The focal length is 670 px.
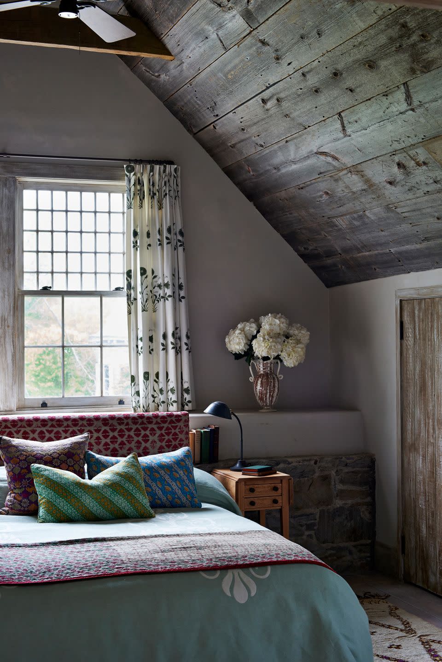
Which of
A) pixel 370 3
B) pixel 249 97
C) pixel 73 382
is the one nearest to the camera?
pixel 370 3

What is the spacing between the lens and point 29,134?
4.68 m

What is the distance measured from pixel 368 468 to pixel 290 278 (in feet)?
5.20

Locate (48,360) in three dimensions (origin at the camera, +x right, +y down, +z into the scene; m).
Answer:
(-1.23, 0.21, 4.76)

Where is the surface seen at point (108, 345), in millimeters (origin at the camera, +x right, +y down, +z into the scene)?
(-821, 103, 4883)

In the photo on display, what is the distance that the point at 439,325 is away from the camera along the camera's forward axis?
4145 mm

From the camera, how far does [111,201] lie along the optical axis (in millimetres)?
4949

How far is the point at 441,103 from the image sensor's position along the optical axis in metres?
3.07

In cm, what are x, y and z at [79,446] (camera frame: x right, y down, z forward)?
(-80, 65, 377)

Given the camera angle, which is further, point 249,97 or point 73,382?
point 73,382

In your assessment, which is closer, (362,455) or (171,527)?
(171,527)

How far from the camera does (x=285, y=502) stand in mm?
4246

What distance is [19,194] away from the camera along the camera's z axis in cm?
471

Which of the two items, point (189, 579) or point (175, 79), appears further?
point (175, 79)

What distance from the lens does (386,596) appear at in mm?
4211

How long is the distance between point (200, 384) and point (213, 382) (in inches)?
4.4

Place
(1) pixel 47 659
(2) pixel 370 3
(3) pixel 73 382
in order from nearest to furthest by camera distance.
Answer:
(1) pixel 47 659 → (2) pixel 370 3 → (3) pixel 73 382

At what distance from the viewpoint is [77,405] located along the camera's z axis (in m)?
4.78

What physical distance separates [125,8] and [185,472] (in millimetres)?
3010

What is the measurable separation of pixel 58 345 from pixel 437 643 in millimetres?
3045

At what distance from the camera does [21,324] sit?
4.73 meters

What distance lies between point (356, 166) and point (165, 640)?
2.73m

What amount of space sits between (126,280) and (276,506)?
73.7 inches
